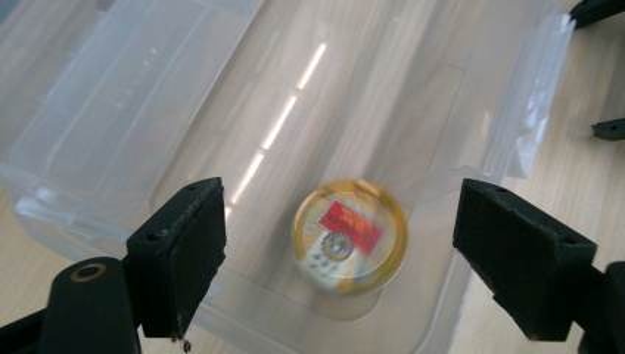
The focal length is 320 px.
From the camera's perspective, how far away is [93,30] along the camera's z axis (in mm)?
269

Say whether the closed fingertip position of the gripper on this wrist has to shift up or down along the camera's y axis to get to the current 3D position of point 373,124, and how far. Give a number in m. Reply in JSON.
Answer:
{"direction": "up", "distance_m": 0.048}

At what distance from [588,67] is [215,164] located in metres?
0.306

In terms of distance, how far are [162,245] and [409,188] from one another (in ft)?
0.647

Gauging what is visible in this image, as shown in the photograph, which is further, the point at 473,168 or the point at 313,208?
the point at 473,168

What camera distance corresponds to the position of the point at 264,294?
0.711 feet

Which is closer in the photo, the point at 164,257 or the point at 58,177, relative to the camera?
the point at 164,257

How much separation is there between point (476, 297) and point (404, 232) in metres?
0.071

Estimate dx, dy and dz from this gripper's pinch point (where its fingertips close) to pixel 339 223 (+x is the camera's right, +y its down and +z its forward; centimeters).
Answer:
(0.7, 2.2, 8.8)

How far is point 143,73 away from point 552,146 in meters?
0.325

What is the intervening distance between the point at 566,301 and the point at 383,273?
0.134 metres

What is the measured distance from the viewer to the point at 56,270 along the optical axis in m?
0.222

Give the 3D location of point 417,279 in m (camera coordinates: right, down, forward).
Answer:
(0.072, 0.070, 0.218)

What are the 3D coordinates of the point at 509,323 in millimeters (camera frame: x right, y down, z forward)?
(130, 97, 210)

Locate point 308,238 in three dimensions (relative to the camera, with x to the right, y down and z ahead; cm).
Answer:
(-0.2, 3.8, 20.1)

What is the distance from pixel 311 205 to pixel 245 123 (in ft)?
0.294

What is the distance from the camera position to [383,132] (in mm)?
244

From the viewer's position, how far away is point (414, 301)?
0.214 m

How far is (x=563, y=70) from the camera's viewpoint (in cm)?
25.6

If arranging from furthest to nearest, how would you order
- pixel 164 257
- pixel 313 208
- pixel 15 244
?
pixel 15 244
pixel 313 208
pixel 164 257

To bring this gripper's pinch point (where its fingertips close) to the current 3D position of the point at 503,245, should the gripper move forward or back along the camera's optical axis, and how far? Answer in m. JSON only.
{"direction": "back", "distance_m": 0.034}

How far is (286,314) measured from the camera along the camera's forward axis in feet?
0.700

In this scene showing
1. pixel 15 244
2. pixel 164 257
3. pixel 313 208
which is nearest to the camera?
pixel 164 257

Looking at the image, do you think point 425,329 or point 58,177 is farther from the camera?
point 58,177

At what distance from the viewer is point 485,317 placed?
0.693ft

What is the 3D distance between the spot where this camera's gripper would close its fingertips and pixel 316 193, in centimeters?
9.4

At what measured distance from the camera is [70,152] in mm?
243
